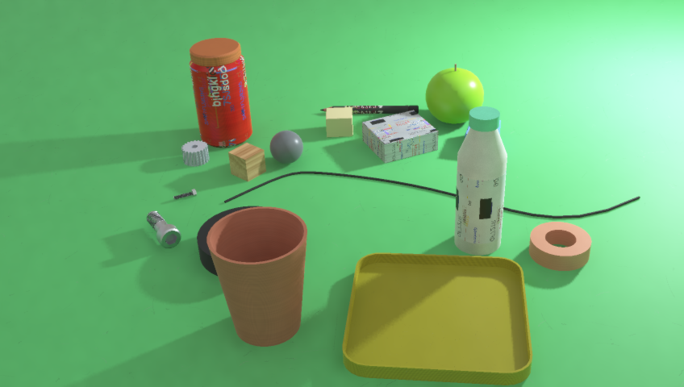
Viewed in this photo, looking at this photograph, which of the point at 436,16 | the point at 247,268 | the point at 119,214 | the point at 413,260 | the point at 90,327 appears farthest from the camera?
the point at 436,16

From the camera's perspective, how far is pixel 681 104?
113.5 centimetres

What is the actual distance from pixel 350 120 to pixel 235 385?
46.9 cm

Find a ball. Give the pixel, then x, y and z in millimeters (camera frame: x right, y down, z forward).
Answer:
[286,147], at (-69, -58, 1013)

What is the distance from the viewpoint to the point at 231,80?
3.389 feet

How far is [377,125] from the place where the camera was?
105.9cm

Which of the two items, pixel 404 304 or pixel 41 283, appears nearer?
pixel 404 304

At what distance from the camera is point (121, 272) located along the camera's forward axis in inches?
33.81

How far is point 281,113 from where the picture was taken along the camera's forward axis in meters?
1.166

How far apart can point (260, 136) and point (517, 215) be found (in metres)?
0.378

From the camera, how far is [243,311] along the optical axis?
2.386 feet

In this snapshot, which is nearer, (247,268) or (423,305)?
(247,268)

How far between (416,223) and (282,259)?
0.260 metres

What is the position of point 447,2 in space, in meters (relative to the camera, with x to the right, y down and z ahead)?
(0.201, -0.365, 1.539)

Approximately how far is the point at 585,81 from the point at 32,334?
2.789 ft

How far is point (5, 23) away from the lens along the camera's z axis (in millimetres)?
1544

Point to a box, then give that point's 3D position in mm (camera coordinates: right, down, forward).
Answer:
(399,136), at (74, -72, 1029)

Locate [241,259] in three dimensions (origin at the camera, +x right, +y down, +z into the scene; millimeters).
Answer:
(-96, 63, 772)

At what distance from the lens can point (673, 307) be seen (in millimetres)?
774
